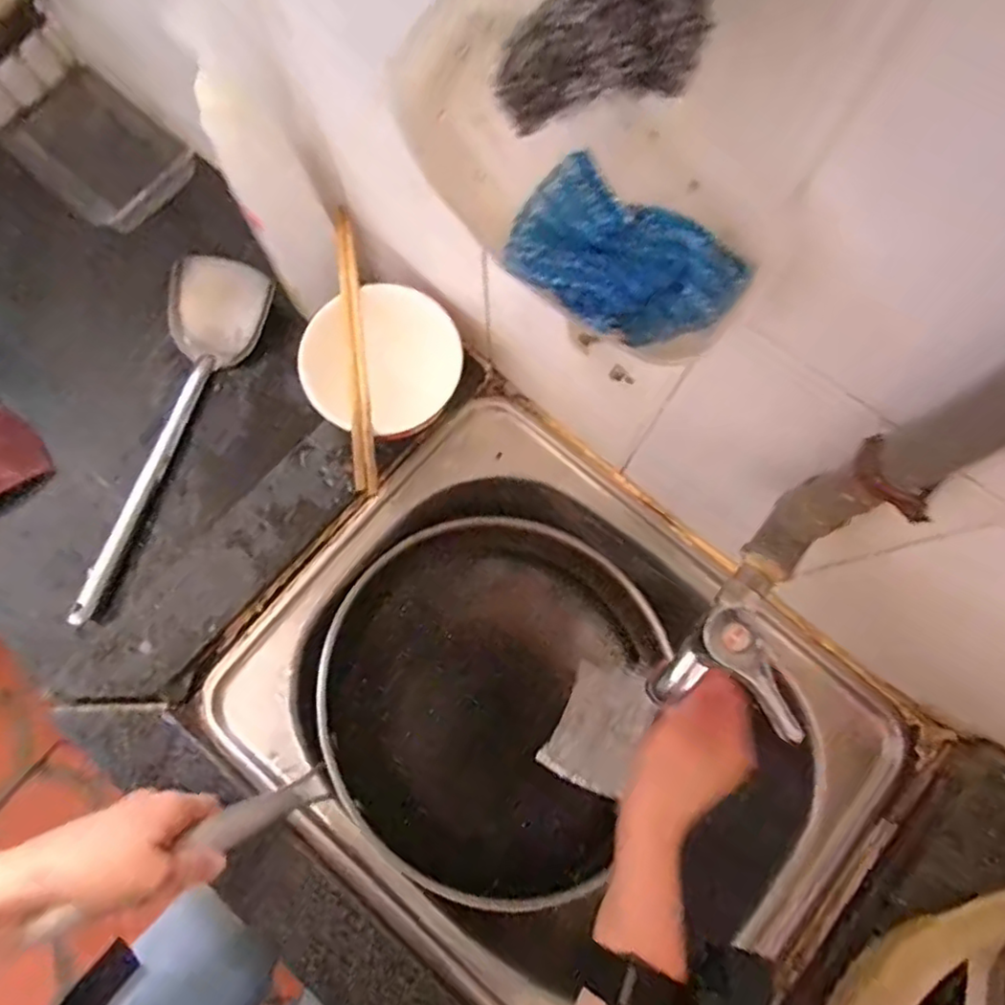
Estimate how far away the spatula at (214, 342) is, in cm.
57.5
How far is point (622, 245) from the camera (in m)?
0.228
